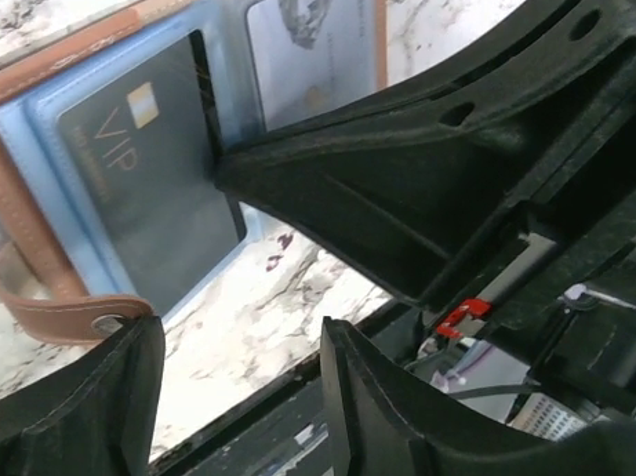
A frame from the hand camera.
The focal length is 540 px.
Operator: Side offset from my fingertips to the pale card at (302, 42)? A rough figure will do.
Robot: right 2 cm
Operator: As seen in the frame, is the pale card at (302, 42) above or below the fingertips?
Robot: above
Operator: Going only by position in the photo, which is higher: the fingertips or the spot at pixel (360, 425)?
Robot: the fingertips
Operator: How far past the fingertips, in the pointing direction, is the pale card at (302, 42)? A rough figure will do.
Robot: 10 cm
